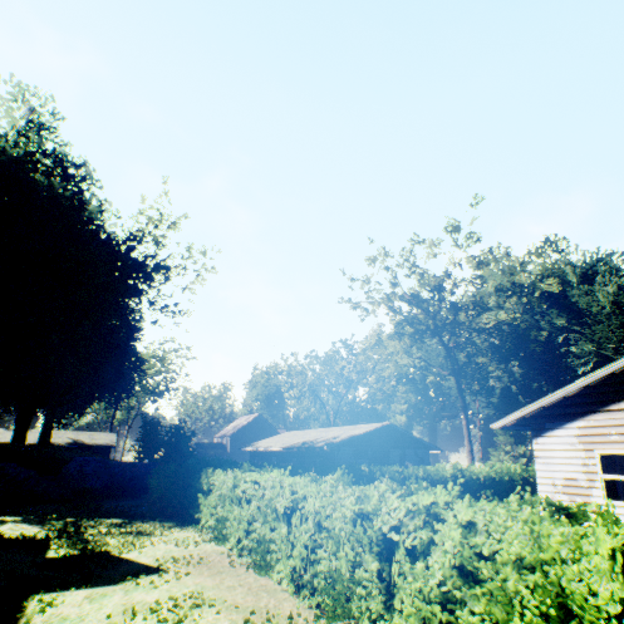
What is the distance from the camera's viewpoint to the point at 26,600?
766 centimetres

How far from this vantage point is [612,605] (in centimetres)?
332

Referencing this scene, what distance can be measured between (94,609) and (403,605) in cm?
588

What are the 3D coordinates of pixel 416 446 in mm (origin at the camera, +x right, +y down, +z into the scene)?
(9573, 12455, 35381)

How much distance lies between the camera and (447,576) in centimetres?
500

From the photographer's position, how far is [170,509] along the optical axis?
17.6 m

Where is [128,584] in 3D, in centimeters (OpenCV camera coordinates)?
(-413, 620, 868)

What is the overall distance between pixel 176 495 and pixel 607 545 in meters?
18.4

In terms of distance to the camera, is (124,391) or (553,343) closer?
(124,391)

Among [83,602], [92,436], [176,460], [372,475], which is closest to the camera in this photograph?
[83,602]

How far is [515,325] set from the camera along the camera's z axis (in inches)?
2626

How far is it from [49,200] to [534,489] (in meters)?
46.3

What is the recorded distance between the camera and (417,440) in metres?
35.6

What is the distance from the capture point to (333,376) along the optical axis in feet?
197

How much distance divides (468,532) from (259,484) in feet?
26.1

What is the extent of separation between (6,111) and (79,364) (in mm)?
28125

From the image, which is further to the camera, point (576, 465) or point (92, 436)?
point (92, 436)

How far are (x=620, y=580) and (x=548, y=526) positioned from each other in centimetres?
83

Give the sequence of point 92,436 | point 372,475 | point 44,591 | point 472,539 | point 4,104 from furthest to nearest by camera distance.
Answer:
point 92,436 > point 4,104 > point 372,475 > point 44,591 > point 472,539

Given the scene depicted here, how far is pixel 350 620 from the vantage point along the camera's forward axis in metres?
6.76

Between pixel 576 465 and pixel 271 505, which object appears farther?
pixel 576 465

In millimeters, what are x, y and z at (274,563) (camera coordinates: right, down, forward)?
(-923, 6261, 9437)

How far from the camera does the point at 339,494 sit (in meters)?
7.99
